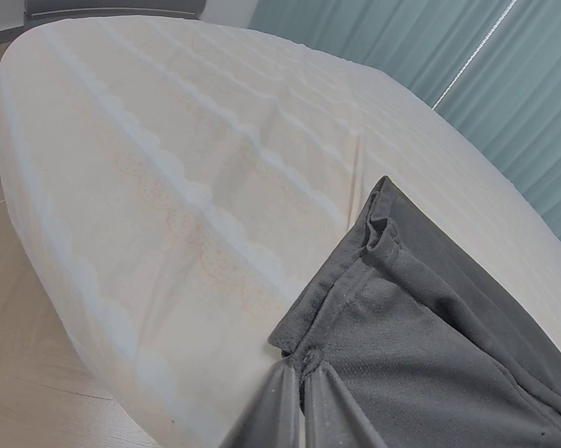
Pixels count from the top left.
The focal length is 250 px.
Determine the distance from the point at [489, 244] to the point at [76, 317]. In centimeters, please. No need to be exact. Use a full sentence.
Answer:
The vector from the point at [489, 244] to the point at [76, 317] has a length of 43cm.
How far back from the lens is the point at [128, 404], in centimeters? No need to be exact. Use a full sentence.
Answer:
The camera is separated from the point at [128, 404] by 9cm.
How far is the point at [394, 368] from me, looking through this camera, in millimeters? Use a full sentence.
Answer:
The point at [394, 368] lies at roughly 114mm from the camera.
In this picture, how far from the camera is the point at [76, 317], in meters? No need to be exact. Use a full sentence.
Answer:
The depth of the point at [76, 317] is 0.10m.
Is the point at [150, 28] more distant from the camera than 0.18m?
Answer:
Yes.
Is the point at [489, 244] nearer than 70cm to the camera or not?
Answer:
Yes.
